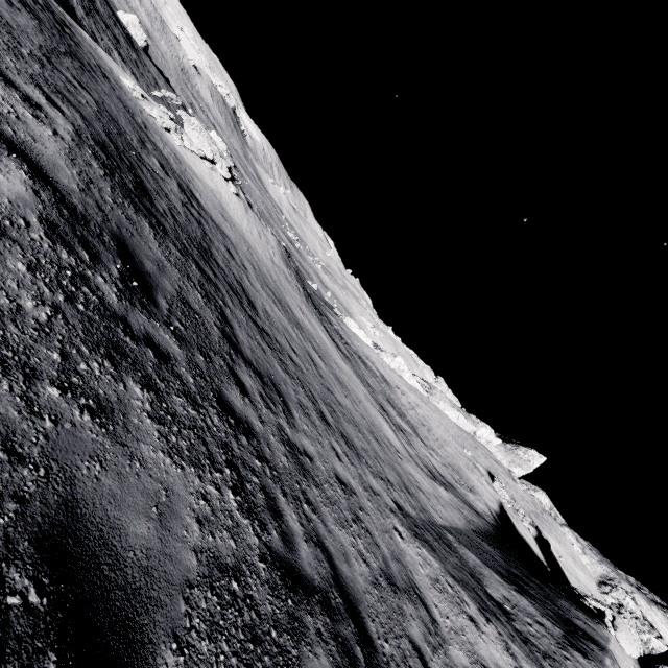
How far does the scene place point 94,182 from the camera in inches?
203

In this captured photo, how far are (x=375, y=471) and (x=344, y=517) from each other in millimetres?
4623

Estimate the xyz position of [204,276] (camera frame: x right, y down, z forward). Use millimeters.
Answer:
(-2938, -1310, 7551)

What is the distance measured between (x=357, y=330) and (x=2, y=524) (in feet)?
121

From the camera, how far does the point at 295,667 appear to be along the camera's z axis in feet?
10.2

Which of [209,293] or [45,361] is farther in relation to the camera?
[209,293]

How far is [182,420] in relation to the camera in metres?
3.70

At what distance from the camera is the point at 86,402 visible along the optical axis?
8.72 feet

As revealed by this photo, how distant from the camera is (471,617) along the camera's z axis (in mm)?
8953

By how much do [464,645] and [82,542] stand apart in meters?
9.65

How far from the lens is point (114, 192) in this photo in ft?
18.5

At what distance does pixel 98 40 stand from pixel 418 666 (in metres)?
50.0

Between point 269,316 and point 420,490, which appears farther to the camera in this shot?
point 420,490

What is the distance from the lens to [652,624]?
31.1 metres

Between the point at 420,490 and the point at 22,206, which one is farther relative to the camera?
the point at 420,490

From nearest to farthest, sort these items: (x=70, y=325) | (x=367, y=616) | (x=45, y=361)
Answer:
1. (x=45, y=361)
2. (x=70, y=325)
3. (x=367, y=616)

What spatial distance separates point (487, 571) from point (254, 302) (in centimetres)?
1365

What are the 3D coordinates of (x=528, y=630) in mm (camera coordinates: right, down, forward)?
(6689, 10203, 11477)

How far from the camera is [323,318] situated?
24.4 metres

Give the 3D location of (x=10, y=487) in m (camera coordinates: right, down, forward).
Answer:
(-1.81, 0.86, 1.87)

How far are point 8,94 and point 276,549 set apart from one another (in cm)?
694

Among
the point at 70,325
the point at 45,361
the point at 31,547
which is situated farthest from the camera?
the point at 70,325

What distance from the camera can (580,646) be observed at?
12.8 m
